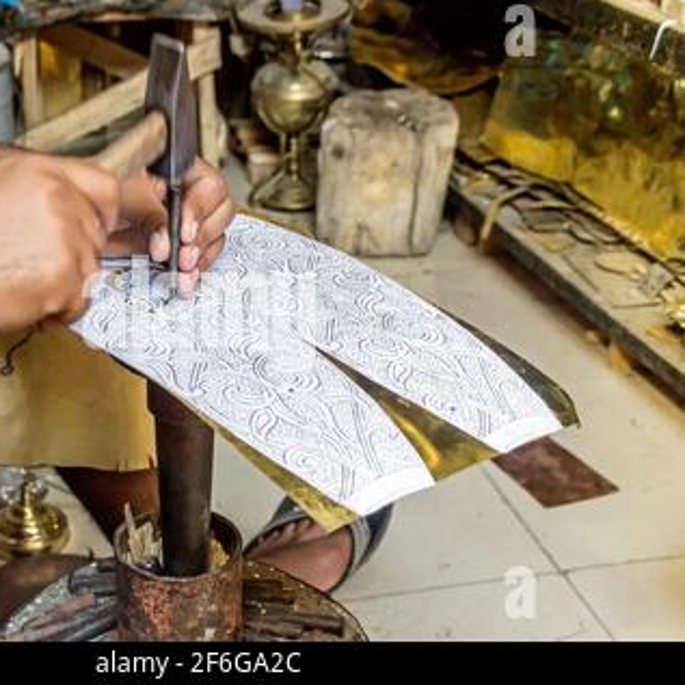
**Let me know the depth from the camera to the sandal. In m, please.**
around 1.87 metres

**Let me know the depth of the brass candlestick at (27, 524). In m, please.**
around 1.97 metres

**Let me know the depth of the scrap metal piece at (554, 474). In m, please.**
around 2.12 metres

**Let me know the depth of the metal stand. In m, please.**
around 1.41 metres

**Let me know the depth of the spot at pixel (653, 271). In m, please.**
around 2.35 metres

